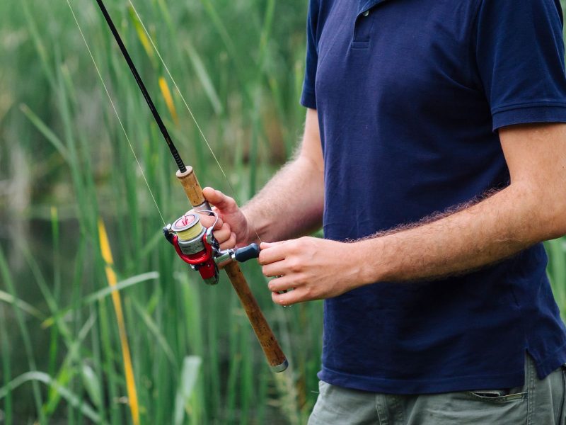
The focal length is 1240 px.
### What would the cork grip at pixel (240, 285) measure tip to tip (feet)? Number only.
1.1

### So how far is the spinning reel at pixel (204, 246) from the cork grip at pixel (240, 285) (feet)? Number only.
0.4

